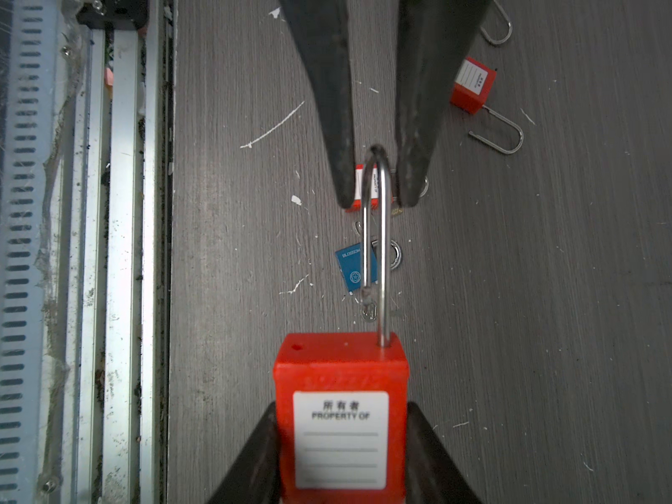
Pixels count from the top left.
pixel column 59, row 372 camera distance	242 millimeters.
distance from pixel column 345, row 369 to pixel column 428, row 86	71 millimeters.
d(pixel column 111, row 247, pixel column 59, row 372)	105 millimeters.
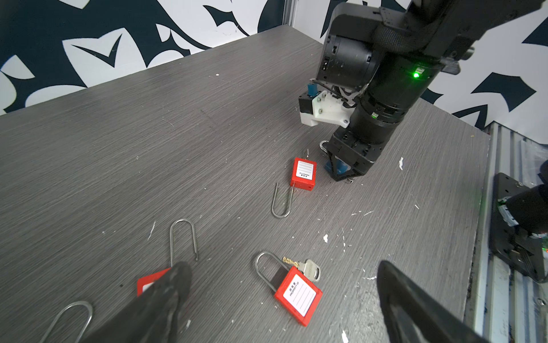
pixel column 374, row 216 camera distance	319 millimeters.
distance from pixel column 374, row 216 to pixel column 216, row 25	618 millimeters.
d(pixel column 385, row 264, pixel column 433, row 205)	349 millimeters.
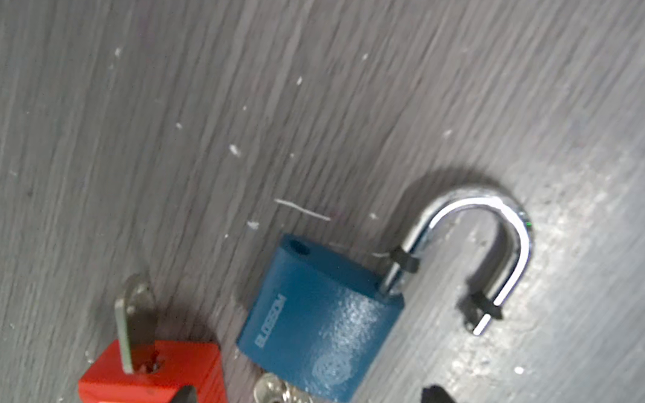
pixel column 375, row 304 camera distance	107 millimeters.
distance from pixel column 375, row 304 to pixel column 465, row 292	29 millimeters.
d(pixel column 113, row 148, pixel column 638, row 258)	148 millimeters.
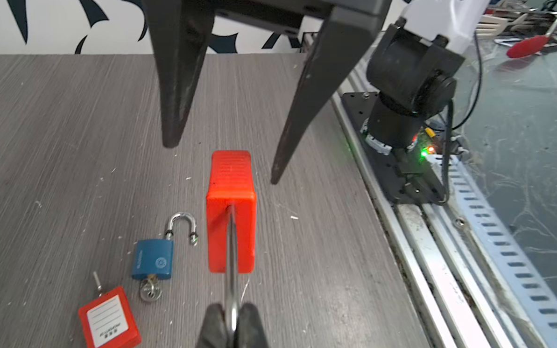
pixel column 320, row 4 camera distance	123 millimeters.
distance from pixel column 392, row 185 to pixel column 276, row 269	181 millimeters.
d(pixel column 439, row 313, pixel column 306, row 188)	171 millimeters.
